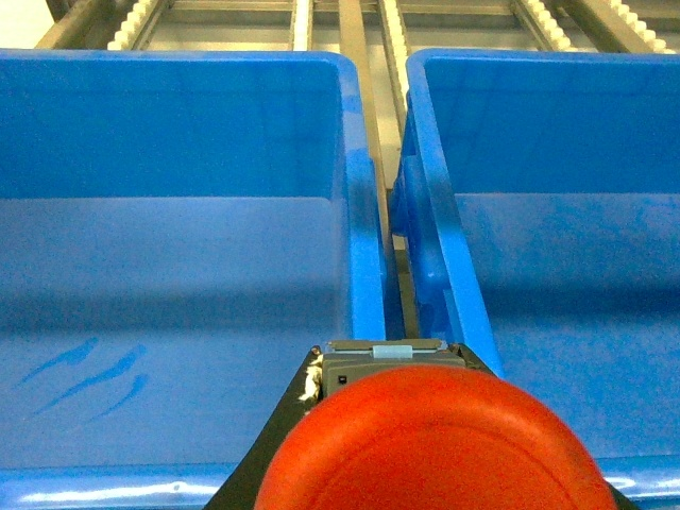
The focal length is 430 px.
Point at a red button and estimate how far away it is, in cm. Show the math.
Position in the image: (436, 447)
Edges: (286, 437), (577, 437)
Span in the image = 577 - 286 = 291 px
Actual span ≈ 4.6 cm
Distance = focal length * actual span / span in the image = 430 * 4.6 / 291 = 6.8 cm
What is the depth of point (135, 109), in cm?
37.0
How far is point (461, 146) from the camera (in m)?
0.42
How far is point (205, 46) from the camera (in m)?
0.87
